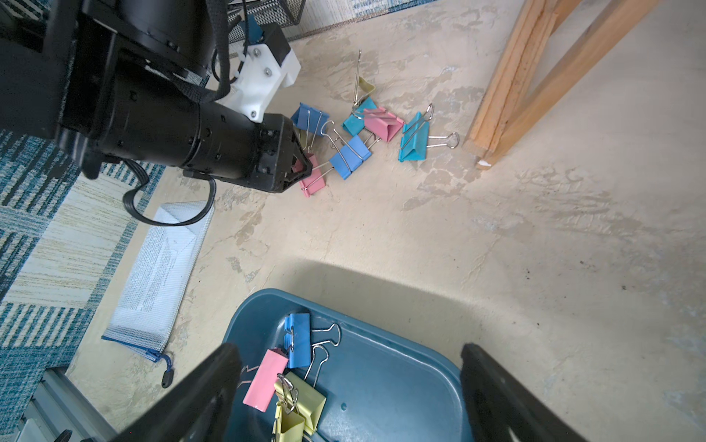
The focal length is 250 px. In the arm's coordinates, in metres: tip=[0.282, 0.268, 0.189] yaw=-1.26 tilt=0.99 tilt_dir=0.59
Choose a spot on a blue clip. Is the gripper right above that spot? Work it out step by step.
Blue clip: pixel (298, 329)
Spot straight below the gripper: (420, 356)
Error right in the image ~ -0.126 m
Error up in the image ~ 0.025 m
Image right, in the arm's axes = (cos(yaw), sin(yaw)) = (cos(-1.26), sin(-1.26)) = (0.306, -0.952)
Image up, in the arm's axes = (-sin(yaw), cos(yaw)) = (0.952, 0.306)
Move = error right * image right + error up * image up = -0.126 * (0.306, -0.952) + 0.025 * (0.952, 0.306) = (-0.015, 0.128) m
New position = tip + move = (0.282, 0.268) + (-0.015, 0.128) = (0.267, 0.396) m
Distance to move = sqrt((-0.015)**2 + 0.128**2) = 0.129 m
Lined up (within 0.02 m)? 0.129 >= 0.02, so no
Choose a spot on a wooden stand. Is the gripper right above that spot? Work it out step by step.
Wooden stand: pixel (508, 115)
Spot straight below the gripper: (420, 356)
Error right in the image ~ 0.115 m
Error up in the image ~ 0.192 m
Image right, in the arm's axes = (cos(yaw), sin(yaw)) = (cos(-1.26), sin(-1.26)) = (0.306, -0.952)
Image up, in the arm's axes = (-sin(yaw), cos(yaw)) = (0.952, 0.306)
Move = error right * image right + error up * image up = 0.115 * (0.306, -0.952) + 0.192 * (0.952, 0.306) = (0.218, -0.051) m
New position = tip + move = (0.282, 0.268) + (0.218, -0.051) = (0.500, 0.217) m
Distance to move = sqrt(0.218**2 + (-0.051)**2) = 0.224 m
Lined up (within 0.02 m)? 0.224 >= 0.02, so no
